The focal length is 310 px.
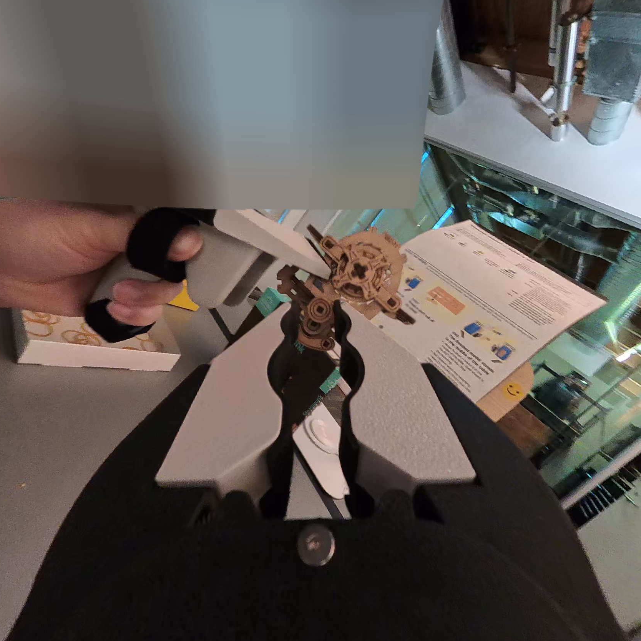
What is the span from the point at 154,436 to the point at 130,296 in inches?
5.28

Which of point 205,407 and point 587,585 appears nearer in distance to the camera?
point 587,585

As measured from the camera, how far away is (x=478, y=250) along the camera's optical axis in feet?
1.845

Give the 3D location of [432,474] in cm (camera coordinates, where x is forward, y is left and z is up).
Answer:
(6.4, -2.3, -3.2)

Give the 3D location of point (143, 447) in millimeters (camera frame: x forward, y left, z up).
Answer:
(69, 40, -29)

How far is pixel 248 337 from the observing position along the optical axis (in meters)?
0.107

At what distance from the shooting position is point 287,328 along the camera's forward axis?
0.116m

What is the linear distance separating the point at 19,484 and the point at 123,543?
0.289 m

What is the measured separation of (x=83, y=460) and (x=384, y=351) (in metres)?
0.325

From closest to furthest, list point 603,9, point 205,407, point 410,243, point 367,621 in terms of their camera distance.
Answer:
point 367,621, point 205,407, point 410,243, point 603,9

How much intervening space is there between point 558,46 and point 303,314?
9.139 ft

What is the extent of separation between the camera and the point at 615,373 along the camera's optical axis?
4619mm

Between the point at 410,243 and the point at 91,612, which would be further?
the point at 410,243

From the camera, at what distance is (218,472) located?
6.4cm

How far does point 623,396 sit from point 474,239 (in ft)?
18.159

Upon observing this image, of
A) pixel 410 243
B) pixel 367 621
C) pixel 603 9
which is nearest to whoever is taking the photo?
pixel 367 621

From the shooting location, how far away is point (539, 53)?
271.8cm

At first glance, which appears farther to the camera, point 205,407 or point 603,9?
point 603,9

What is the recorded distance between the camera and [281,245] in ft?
0.511

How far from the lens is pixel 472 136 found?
2.913 metres

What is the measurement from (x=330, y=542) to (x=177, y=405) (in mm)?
52

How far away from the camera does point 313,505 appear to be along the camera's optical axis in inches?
16.73

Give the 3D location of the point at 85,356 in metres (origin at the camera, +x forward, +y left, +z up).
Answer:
(0.355, 0.271, -0.041)
